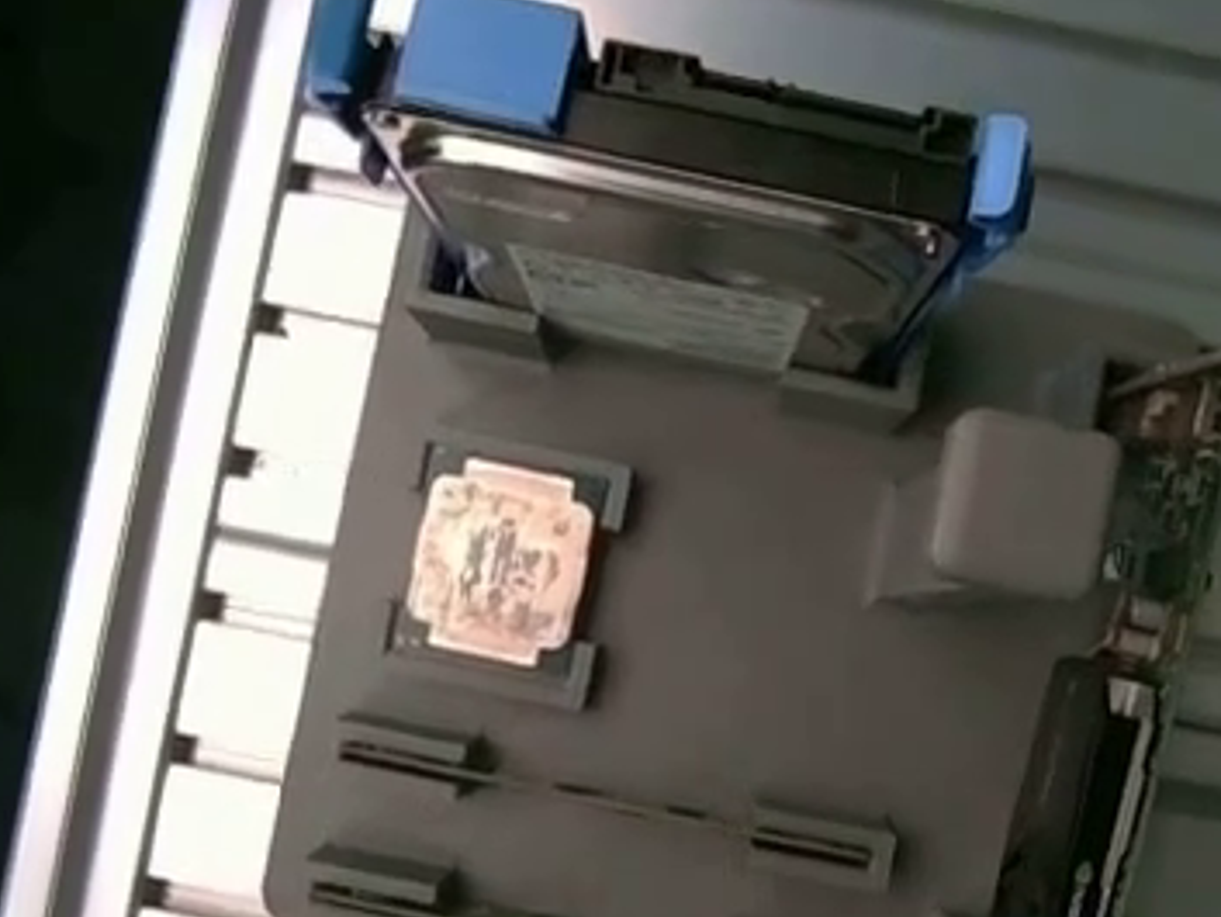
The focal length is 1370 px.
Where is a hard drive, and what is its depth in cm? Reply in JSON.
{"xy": [634, 195], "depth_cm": 22.4}
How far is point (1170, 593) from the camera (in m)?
0.295
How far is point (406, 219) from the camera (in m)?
0.367
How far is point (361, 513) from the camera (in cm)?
36.2
